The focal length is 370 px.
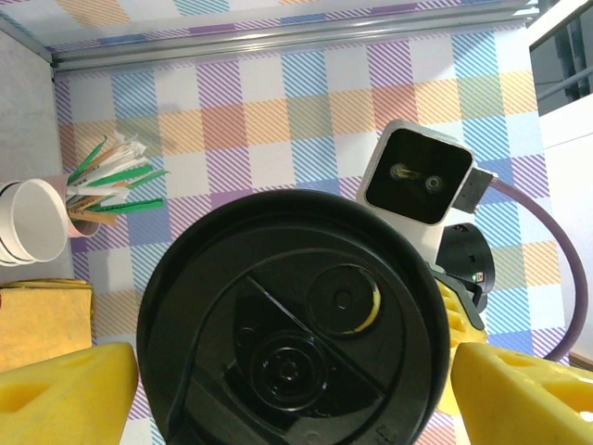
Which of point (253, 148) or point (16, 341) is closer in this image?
point (16, 341)

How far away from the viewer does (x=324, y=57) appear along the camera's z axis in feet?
2.453

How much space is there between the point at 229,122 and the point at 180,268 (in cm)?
69.5

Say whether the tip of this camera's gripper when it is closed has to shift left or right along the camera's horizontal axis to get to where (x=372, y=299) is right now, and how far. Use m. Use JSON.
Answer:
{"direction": "right", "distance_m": 0.019}

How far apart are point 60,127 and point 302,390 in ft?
2.752

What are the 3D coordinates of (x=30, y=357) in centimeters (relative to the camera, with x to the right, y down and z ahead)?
(-33.3, 17.0, 45.9)

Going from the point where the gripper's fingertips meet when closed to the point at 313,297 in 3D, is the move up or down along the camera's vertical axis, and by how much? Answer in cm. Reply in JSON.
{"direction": "up", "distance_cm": 1.7}

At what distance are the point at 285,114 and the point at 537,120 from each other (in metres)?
0.526

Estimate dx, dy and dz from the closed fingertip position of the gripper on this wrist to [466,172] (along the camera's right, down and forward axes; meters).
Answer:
(0.083, -0.060, 0.081)

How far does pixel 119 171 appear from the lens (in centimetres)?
52.2

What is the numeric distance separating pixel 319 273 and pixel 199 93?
0.740m

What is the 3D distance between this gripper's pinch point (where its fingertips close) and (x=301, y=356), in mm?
4

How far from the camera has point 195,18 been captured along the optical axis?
0.663m

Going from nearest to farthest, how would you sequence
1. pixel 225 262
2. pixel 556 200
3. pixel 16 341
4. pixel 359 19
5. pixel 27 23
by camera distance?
pixel 225 262 < pixel 16 341 < pixel 27 23 < pixel 359 19 < pixel 556 200

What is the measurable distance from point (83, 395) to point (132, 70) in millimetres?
809

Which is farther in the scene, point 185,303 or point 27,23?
point 27,23

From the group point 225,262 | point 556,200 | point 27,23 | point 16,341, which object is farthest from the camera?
point 556,200

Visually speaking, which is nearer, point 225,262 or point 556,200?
point 225,262

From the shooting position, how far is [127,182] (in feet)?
1.821

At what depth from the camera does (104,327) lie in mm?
736

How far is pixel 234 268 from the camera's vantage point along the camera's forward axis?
0.290ft

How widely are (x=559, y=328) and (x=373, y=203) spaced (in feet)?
2.555

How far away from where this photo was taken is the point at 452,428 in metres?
0.714

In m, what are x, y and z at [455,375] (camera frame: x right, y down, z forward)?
(0.042, 0.038, 0.091)

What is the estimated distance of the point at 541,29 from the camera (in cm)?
200.9

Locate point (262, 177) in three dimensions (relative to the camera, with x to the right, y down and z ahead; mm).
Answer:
(-58, -94, 745)

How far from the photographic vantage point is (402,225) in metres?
0.187
